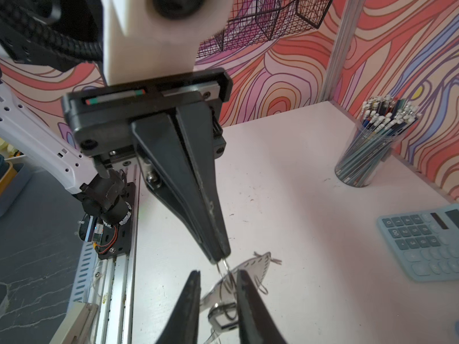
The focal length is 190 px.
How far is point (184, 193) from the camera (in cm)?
10.7
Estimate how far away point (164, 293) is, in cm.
38.1
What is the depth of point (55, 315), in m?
0.37
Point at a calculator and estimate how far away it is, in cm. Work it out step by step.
Pixel: (443, 245)
Endpoints: (436, 208), (444, 280)
Size in the image = √((444 − 436)² + (280 − 208)²) = 72 px
Physical size ≈ 13.1 cm
Depth = focal length × physical size / size in the image = 190 × 13.1 / 72 = 34.6 cm
